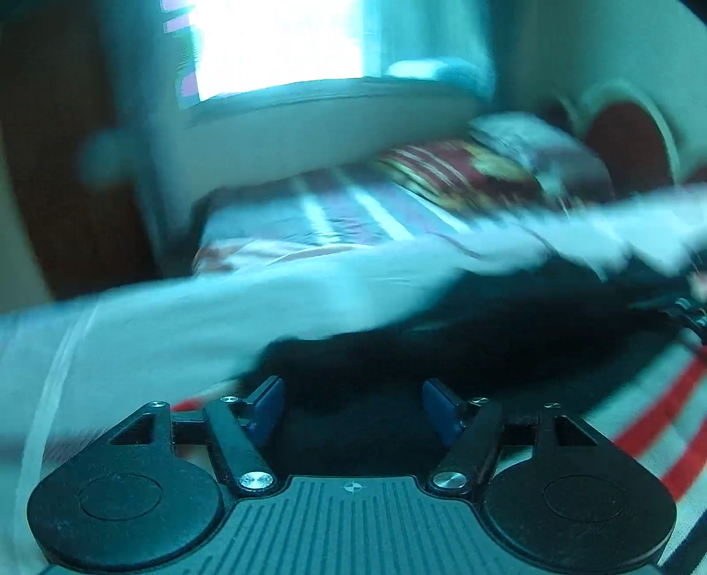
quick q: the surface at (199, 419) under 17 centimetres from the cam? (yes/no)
Yes.
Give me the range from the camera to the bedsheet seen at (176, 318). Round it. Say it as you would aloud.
Twenty centimetres.
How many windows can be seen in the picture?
There is one window.
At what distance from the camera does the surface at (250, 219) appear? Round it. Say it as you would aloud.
One hundred seven centimetres.
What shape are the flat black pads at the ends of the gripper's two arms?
Round, like flat discs.
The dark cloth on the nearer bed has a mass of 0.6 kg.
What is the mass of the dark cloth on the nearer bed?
The dark cloth has a mass of 0.6 kg.
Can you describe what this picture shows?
A black gripper is in front of a dark cloth lying on a striped bed, with another bed holding pillows beneath a bright window in the background.
